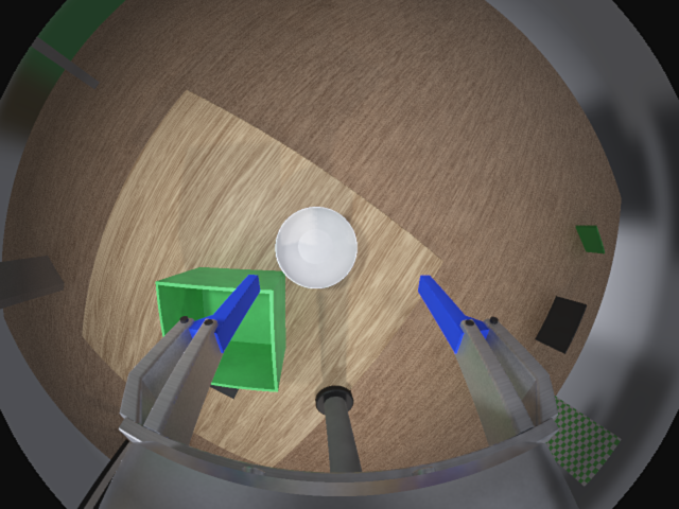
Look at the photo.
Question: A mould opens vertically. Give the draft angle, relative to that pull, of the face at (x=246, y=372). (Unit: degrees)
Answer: 0 deg.

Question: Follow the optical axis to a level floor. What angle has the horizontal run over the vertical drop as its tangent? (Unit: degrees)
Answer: 9 deg.

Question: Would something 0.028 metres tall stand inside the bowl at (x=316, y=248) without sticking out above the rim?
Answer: Yes.

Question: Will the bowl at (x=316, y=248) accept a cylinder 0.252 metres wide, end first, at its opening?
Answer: No.

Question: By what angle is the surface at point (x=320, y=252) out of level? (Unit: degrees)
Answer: 0 deg.

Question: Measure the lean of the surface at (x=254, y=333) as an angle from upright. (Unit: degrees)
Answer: 90 deg.

